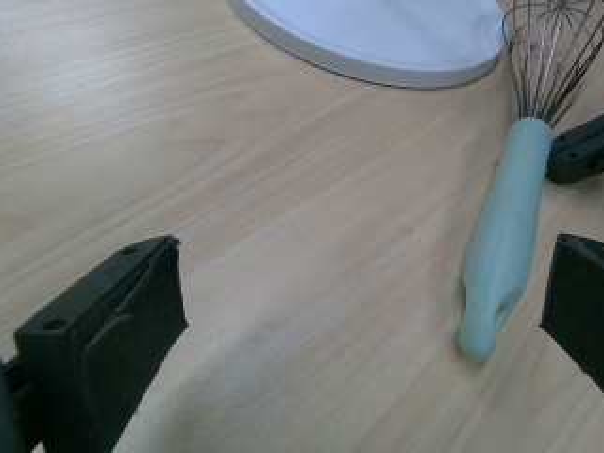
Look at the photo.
Okay, the spot at pixel (x=248, y=272) versus the spot at pixel (x=104, y=408): which one's closer to the camera? Answer: The spot at pixel (x=104, y=408).
What is the distance between the camera and the spot at pixel (x=87, y=421)? Answer: 0.064 m.
Can you tell how far the spot at pixel (x=538, y=280) is from the camera? Answer: 0.179 m.
Verify: the spot at pixel (x=570, y=342) has smaller depth from the camera than the spot at pixel (x=601, y=157). (yes/no) Answer: Yes.
Judging from the image, how far is the spot at pixel (x=570, y=342) from the spot at pixel (x=248, y=272)? Answer: 0.107 m.
Depth of the spot at pixel (x=148, y=340) from the viewer? Answer: 0.082 m.
